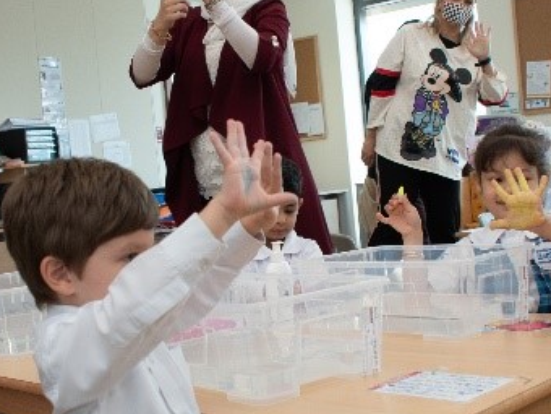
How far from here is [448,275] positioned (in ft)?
5.49

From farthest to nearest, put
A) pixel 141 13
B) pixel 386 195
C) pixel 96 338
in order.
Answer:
pixel 141 13, pixel 386 195, pixel 96 338

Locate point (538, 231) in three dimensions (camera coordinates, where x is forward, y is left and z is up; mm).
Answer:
(1876, -548, -51)

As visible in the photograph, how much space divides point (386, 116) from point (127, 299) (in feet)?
8.64

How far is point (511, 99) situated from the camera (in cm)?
734

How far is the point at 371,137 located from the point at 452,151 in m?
0.34

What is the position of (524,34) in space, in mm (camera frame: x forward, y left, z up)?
(7257, -1986, 1369)

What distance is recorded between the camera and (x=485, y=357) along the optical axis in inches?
57.0

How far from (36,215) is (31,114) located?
228 inches

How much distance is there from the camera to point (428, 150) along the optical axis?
11.3ft

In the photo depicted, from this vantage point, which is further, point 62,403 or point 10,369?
point 10,369

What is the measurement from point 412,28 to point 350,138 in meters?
5.01

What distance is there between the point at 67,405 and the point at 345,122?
7.48m

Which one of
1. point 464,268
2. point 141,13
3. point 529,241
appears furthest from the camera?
point 141,13

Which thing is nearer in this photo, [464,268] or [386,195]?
[464,268]

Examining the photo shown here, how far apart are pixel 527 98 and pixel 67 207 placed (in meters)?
6.53

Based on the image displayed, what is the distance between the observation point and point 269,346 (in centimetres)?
138

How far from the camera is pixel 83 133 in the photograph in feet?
23.5

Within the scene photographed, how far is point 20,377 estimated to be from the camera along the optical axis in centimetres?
160

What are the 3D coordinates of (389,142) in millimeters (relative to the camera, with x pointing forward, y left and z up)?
(3516, -443, 251)

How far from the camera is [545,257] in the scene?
2.03 m

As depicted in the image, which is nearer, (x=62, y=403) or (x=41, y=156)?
(x=62, y=403)

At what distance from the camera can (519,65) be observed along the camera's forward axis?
24.0ft
